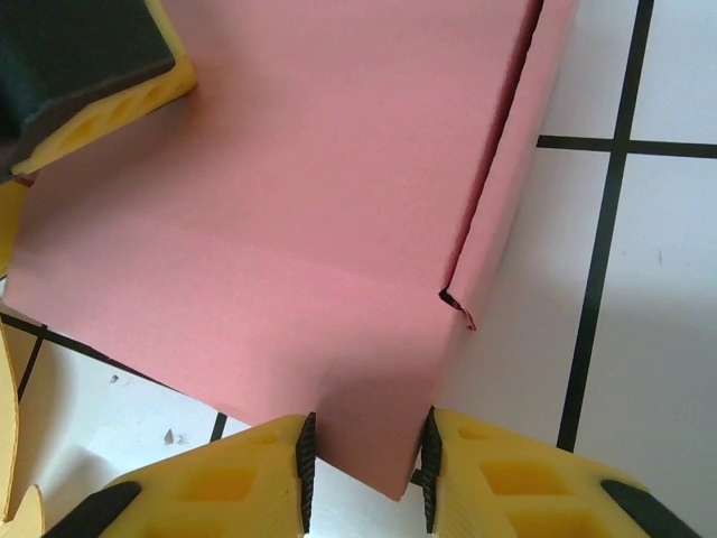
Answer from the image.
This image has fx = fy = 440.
As for the small tear at (454, 300) and the spot at (244, 228), the farther away is the spot at (244, 228).
Looking through the camera, the pink box at (314, 191) is about 11.0 cm away.
The estimated distance from the pink box at (314, 191) to the spot at (244, 228) is 2.2 cm.
In camera coordinates, the spot at (307, 364) has a depth of 10.4 cm.
Measured from the camera, the spot at (75, 489) sits behind the spot at (595, 478) by 9.5 cm.
